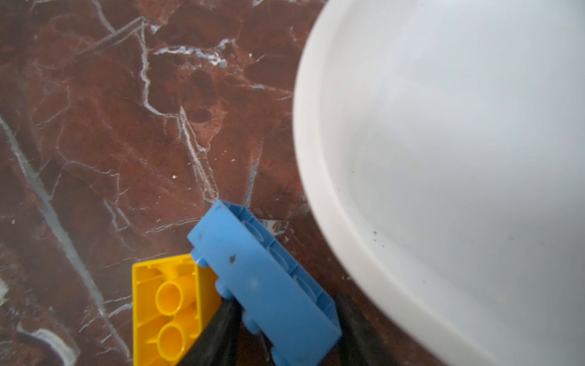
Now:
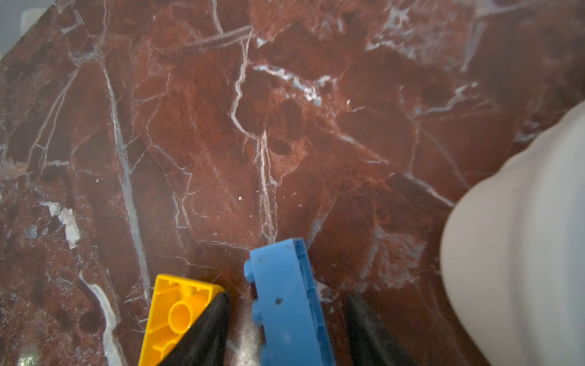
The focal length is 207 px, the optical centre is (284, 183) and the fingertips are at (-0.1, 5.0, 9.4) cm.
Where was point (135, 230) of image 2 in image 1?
[72, 253]
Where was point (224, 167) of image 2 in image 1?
[150, 154]
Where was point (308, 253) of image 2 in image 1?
[252, 199]
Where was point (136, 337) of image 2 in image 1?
[103, 359]
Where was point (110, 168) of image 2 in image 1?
[25, 203]
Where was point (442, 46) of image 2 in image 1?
out of view
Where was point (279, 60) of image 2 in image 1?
[177, 39]
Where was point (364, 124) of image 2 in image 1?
[269, 69]
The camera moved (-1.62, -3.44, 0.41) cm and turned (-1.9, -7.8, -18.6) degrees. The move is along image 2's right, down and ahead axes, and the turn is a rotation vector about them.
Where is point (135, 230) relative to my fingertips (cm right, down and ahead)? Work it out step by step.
In image 1: (72, 253)
Lens distortion: small
With the camera's turn undone = (72, 253) rotated by (1.9, 7.8, 18.6) degrees = (115, 180)
Disparity in y = 180 - 230 = -50 px
Pixels from centre = 180 - 183 = -3 px
Depth = (focal length * move down - pixels from centre * move ahead) / disparity = (207 * (-3.44) - (-3) * 0.41) / (-50) = (-712.08 - (-1.23)) / (-50) = -710.85 / (-50) = 14.2 cm
Right of the camera ≈ -10.2 cm
Down from the camera ≈ 3.0 cm
From the fingertips = (right, down, depth) - fingertips = (-10.2, 3.0, 14.2) - (-0.1, 5.0, 9.4) = (-10.1, -2.0, 4.8) cm
Would closing now pinch that exact spot? no
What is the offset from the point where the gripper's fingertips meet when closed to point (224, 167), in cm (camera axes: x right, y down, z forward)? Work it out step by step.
In image 1: (150, 154)
Lens distortion: small
With the camera's turn undone = (150, 154) rotated by (1.9, 7.8, 18.6) degrees = (201, 115)
Disparity in y = 115 - 167 = -52 px
Pixels from centre = 115 - 183 = -68 px
Depth = (focal length * move down - pixels from centre * move ahead) / disparity = (207 * (-3.44) - (-68) * 0.41) / (-52) = (-712.08 - (-27.88)) / (-52) = -684.2 / (-52) = 13.2 cm
Right of the camera = (x - centre x) * depth / focal length = (224 - 284) * 13.2 / 207 = -3.8 cm
Down from the camera = (y - centre y) * depth / focal length = (167 - 183) * 13.2 / 207 = -1.0 cm
From the fingertips = (right, down, depth) - fingertips = (-3.8, -1.0, 13.2) - (-0.1, 5.0, 9.4) = (-3.7, -6.0, 3.8) cm
Would closing now pinch that exact spot? no
